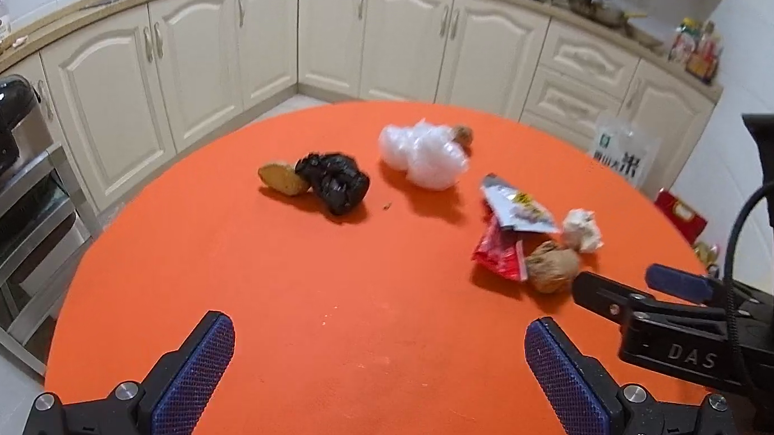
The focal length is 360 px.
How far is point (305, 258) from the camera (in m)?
0.26
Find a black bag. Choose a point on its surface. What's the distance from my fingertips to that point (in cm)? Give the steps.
Where the fingertips would meet: pixel (379, 314), depth ≈ 13.1 cm
Black bag: pixel (334, 176), depth ≈ 29.3 cm
Forward = object depth - fingertip depth = 29.3 - 13.1 = 16.2 cm
Right of the fingertips ≈ -3.7 cm
Down from the fingertips ≈ -7.1 cm
Distance = √(forward² + right² + down²) = √(16.2² + (-3.7)² + (-7.1)²) = 18.1 cm
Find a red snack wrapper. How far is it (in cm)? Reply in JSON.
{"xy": [499, 251], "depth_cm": 26.4}
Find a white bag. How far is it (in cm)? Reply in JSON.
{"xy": [424, 151], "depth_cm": 30.4}
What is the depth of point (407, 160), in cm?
32.1
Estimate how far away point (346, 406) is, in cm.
18.3
